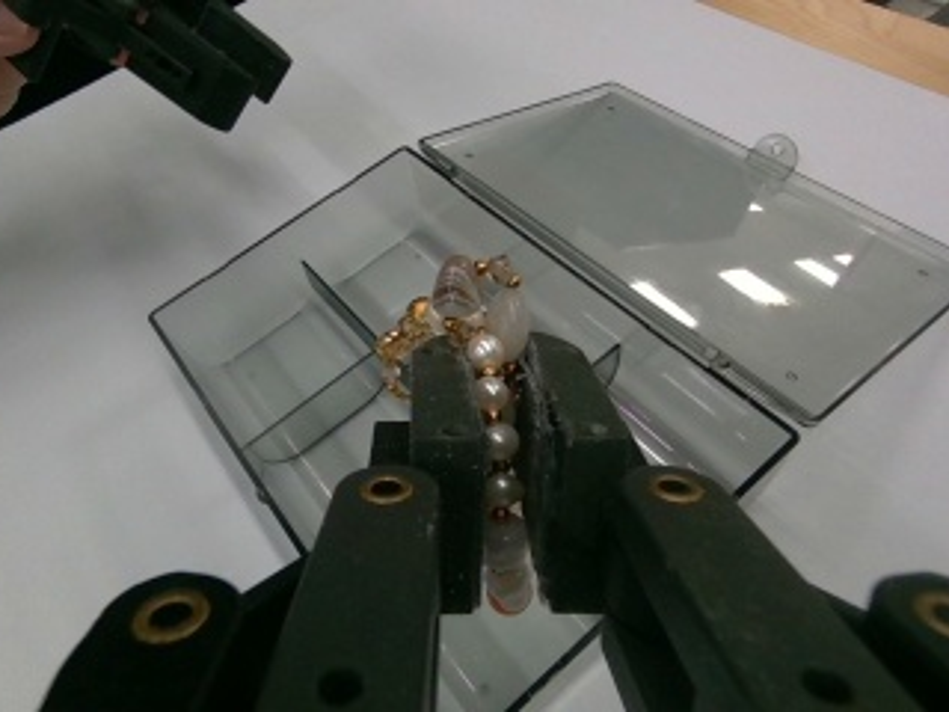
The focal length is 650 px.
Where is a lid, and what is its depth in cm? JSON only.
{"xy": [704, 253], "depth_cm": 26.2}
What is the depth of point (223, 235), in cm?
32.3
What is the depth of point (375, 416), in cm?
24.4
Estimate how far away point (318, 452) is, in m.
0.241
